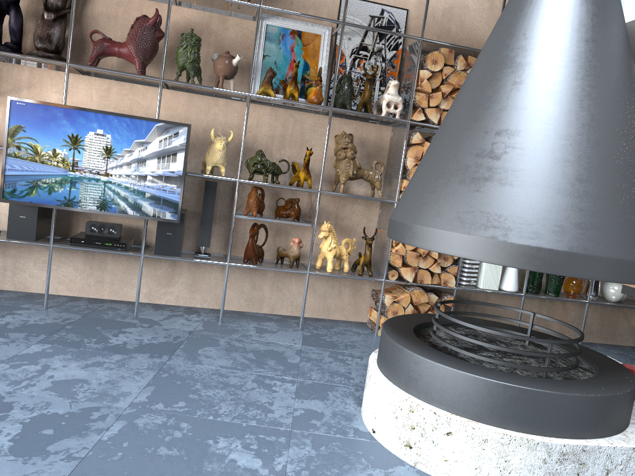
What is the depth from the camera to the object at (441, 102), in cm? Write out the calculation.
Edge pixels: (429, 95), (453, 101)
Physical size across the view ~ 18.1 cm
Size in the image = sqrt((453 - 429)**2 + (101 - 95)**2) = 25 px
Focal length ~ 550 px
Distance from the camera = focal length * physical size / size in the image = 550 * 18.1 / 25 = 398.2 cm
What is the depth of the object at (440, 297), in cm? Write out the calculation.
Edge pixels: (428, 296), (454, 296)
Physical size across the view ~ 20.0 cm
Size in the image = 454 - 428 = 26 px
Distance from the camera = focal length * physical size / size in the image = 550 * 20.0 / 26 = 423.1 cm
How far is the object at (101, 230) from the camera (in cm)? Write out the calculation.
Edge pixels: (85, 228), (121, 232)
Physical size across the view ~ 24.6 cm
Size in the image = sqrt((121 - 85)**2 + (232 - 228)**2) = 36 px
Distance from the camera = focal length * physical size / size in the image = 550 * 24.6 / 36 = 375.8 cm
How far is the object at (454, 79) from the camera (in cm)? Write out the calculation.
Edge pixels: (444, 79), (465, 79)
Physical size across the view ~ 14.8 cm
Size in the image = 465 - 444 = 21 px
Distance from the camera = focal length * physical size / size in the image = 550 * 14.8 / 21 = 387.6 cm
